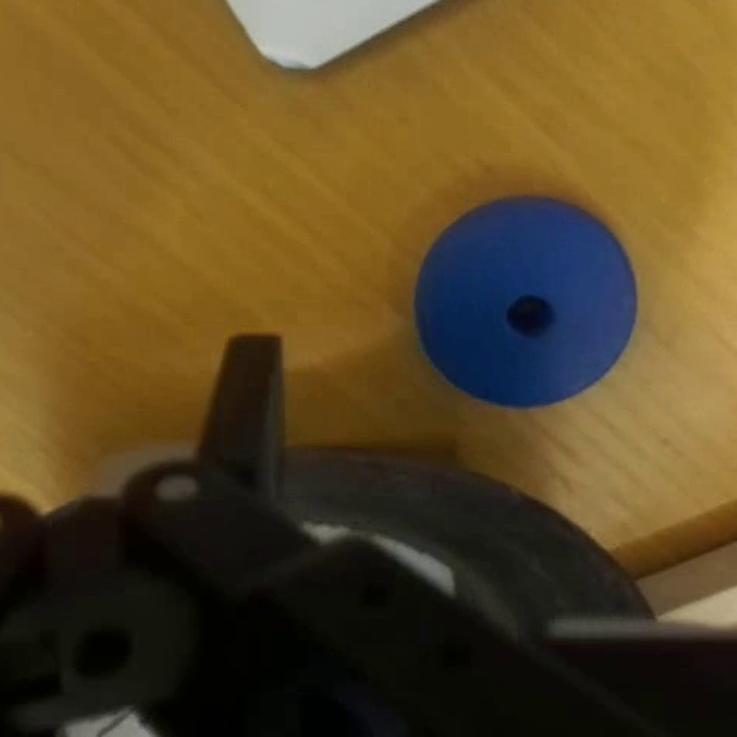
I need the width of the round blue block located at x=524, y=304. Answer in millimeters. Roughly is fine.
38 mm
